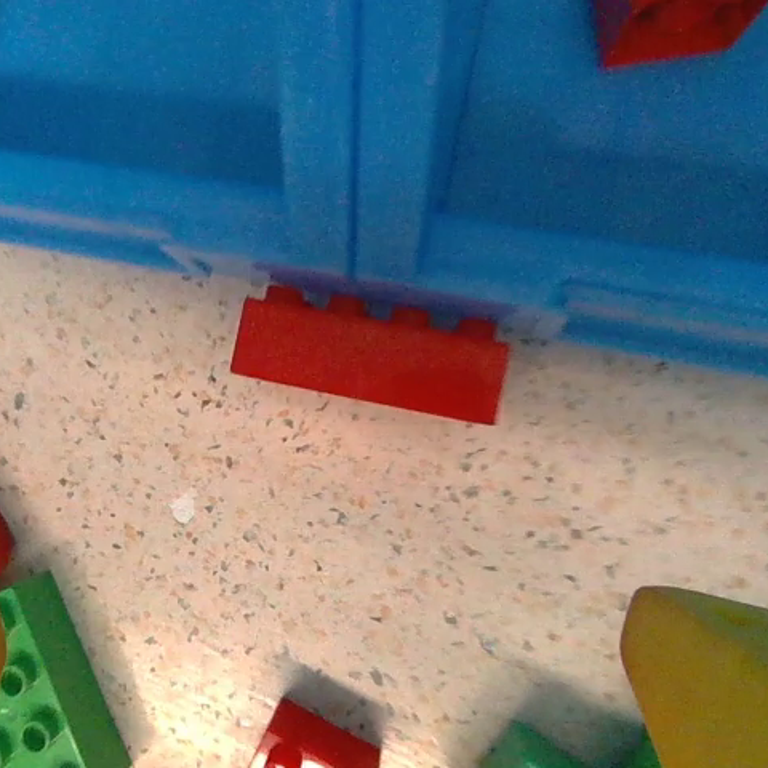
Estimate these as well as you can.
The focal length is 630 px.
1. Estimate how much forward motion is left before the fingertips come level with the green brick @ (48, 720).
4.4 cm
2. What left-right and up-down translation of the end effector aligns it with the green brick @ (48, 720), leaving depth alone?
7.1 cm to the left; 8.5 cm down
